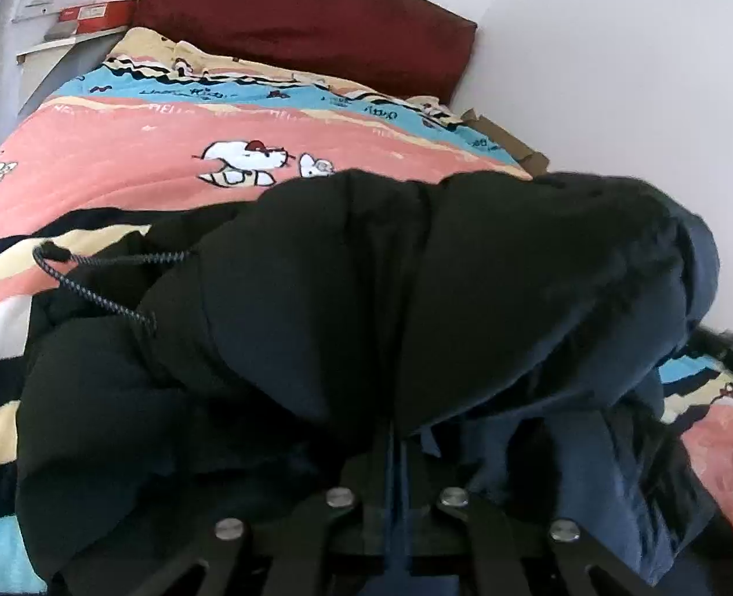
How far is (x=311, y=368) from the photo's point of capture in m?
0.11

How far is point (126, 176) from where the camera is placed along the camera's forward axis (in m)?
0.35

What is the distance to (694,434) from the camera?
330 mm

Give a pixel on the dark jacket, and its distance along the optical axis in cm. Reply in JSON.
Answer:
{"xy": [403, 303], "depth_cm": 11.9}

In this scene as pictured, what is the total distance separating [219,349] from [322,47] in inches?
57.91

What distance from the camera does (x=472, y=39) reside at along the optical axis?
1318 millimetres

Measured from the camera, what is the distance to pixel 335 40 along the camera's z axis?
45.48 inches

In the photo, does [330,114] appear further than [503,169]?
No

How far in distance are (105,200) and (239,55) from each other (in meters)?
1.14

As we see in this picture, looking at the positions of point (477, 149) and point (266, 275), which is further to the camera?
point (477, 149)

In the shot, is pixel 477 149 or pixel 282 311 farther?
pixel 477 149

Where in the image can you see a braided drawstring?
(84, 290)

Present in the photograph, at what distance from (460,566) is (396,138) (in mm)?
953

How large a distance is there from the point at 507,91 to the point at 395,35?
1.738 ft

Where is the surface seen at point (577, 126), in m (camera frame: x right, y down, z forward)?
(0.699, -0.613, 0.966)

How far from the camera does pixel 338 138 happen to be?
2.349 feet

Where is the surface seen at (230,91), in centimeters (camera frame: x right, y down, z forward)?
(-37.3, -55.9, 79.6)

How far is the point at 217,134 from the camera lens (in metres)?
0.54

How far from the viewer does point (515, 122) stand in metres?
1.21
